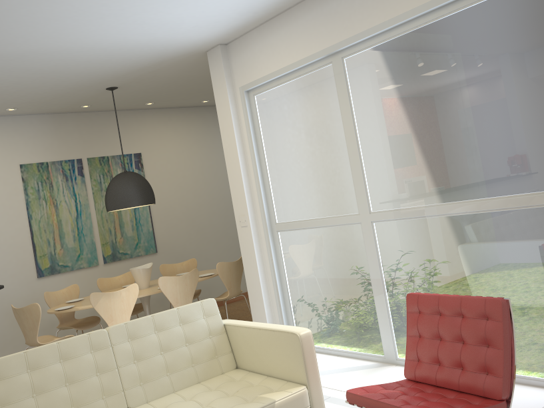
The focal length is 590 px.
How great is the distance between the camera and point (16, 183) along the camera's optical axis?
25.2ft

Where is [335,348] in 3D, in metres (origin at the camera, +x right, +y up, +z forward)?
(0.59, -1.33, 5.51)

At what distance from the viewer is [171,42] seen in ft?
18.6

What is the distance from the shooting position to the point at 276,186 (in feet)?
19.2

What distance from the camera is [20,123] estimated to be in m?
7.78

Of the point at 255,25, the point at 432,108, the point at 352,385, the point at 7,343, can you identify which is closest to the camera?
the point at 432,108

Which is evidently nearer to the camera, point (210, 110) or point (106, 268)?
point (106, 268)

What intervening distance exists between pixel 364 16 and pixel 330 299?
2531 mm

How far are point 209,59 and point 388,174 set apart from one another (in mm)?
2544

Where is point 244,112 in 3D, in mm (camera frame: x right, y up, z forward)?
(-287, 943, 6006)

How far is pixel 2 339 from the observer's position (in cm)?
744

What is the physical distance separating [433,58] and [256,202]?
250 cm

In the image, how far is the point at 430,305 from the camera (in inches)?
136

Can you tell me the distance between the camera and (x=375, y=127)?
4.74m

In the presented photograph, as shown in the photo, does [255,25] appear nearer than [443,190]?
No

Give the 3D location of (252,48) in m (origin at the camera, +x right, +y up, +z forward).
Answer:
(-0.20, 1.54, 5.75)

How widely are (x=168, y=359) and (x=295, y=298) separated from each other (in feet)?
7.53

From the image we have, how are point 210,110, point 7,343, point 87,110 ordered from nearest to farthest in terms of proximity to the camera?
point 7,343 < point 87,110 < point 210,110

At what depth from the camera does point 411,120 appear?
445cm

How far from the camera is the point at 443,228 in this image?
14.4 ft

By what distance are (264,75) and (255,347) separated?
9.34 ft

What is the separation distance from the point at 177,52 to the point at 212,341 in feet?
10.9

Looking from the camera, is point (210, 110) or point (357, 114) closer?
point (357, 114)
